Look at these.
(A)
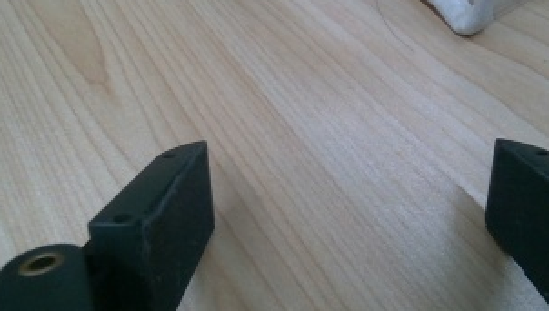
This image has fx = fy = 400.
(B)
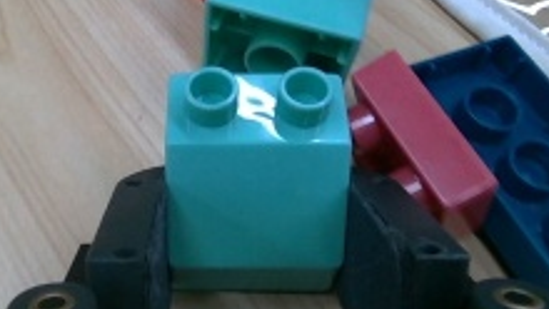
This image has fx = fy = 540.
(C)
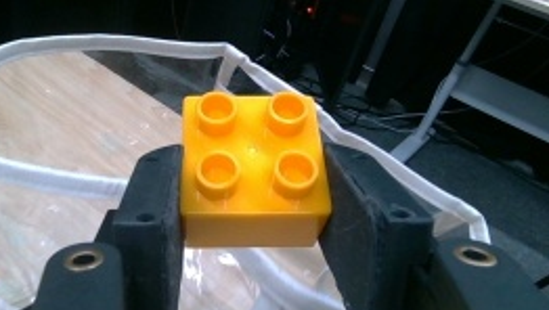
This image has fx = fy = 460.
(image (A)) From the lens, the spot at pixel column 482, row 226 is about 0.099 meters away.
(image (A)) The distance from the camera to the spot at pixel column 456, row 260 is 0.096 meters.
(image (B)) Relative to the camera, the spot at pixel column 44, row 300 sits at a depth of 0.063 meters.
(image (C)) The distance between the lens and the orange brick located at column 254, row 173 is 0.103 meters.
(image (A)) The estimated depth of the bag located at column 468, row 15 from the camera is 0.123 meters.
